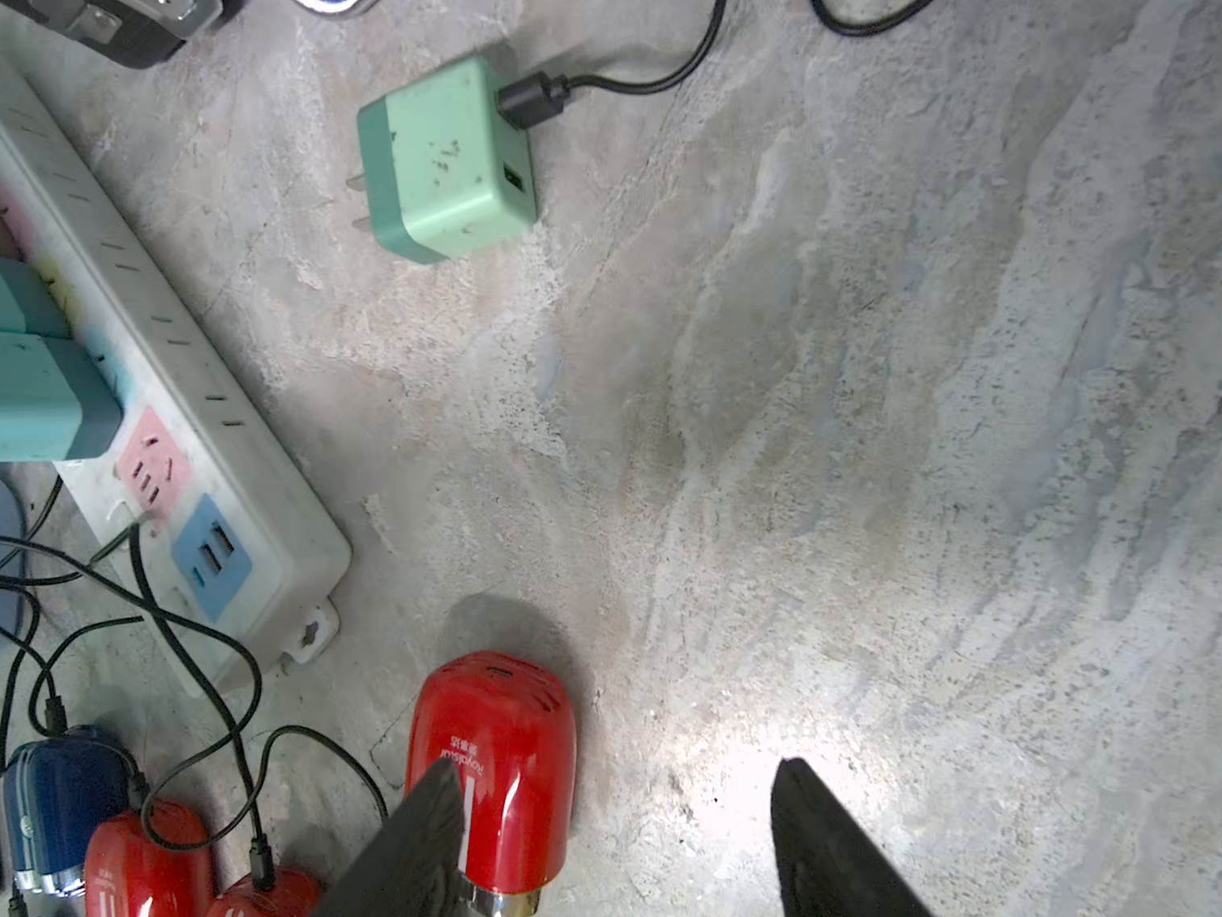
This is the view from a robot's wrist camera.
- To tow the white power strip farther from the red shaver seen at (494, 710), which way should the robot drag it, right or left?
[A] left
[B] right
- A
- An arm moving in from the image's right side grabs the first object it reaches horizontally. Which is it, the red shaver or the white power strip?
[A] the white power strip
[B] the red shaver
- B
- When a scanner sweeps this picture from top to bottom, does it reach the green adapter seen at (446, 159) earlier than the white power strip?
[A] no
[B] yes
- B
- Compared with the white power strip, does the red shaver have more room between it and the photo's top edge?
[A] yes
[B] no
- A
